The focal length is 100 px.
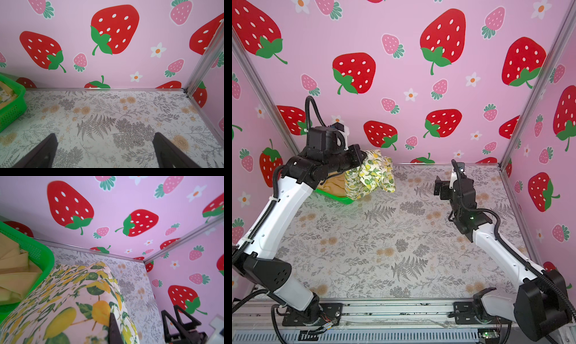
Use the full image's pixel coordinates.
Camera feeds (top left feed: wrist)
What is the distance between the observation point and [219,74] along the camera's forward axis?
0.418 m

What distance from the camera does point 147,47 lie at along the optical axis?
431 millimetres

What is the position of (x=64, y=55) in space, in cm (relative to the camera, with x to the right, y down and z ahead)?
(-22.3, -12.3, 45.1)

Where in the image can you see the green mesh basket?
(10,112)

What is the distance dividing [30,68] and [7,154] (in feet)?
1.165

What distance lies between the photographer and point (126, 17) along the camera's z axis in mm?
362

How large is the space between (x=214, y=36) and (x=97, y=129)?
550 millimetres

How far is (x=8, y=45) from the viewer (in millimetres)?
421

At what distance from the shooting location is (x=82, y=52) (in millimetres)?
442

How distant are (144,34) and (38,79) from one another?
1.892 feet

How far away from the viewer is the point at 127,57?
0.457 metres

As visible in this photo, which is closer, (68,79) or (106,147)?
(106,147)

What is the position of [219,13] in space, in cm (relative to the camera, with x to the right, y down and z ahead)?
(36.3, -22.2, 36.2)

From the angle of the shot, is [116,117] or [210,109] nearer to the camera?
[116,117]

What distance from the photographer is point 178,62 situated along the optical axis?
0.473 meters

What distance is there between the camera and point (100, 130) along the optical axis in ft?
1.251

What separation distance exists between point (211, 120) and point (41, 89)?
834 mm
